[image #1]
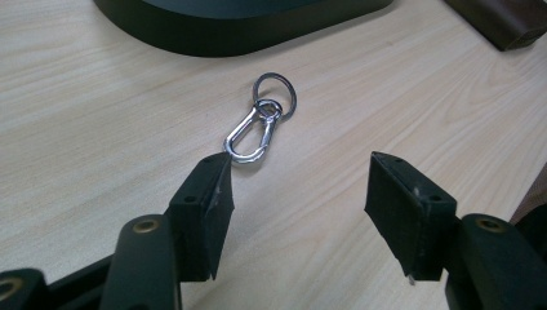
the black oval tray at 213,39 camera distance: 16.8cm.
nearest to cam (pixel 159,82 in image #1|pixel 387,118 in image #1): Pixel 159,82 in image #1.
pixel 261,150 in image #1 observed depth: 15.4cm.
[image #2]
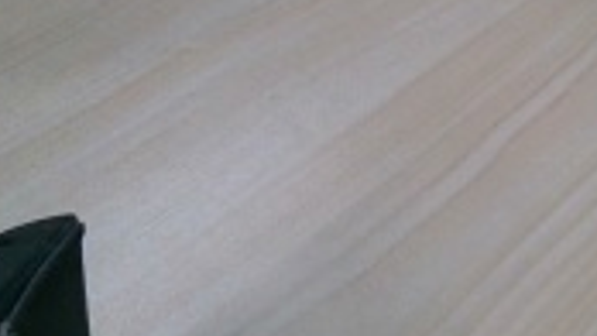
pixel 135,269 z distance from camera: 14.5cm.
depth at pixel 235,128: 16.6cm.
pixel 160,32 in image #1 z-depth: 16.3cm.
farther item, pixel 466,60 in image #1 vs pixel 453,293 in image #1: Pixel 466,60 in image #1.
